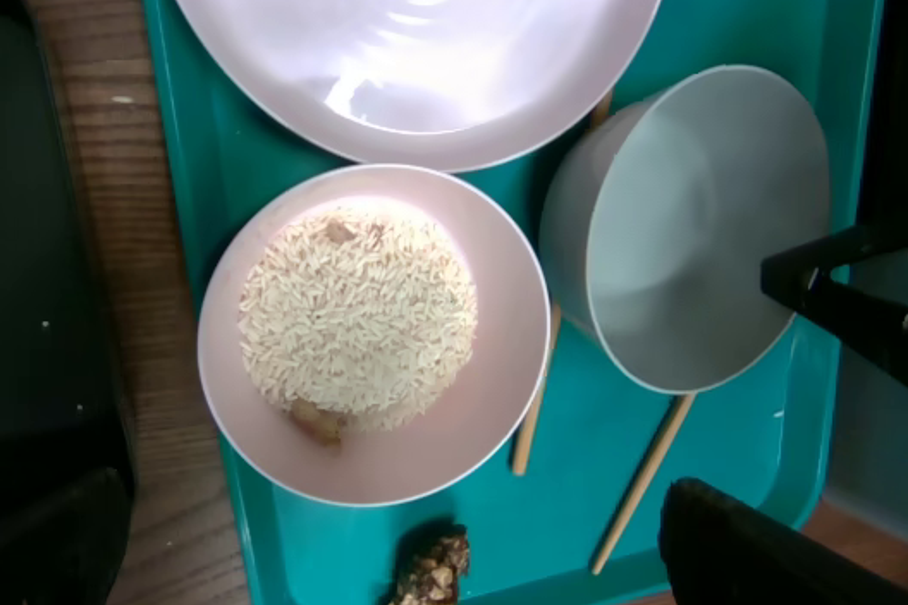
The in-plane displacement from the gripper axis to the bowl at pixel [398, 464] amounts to 1 millimeter to the right and 77 millimeters down.
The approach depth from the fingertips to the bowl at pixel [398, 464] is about 94 millimeters.
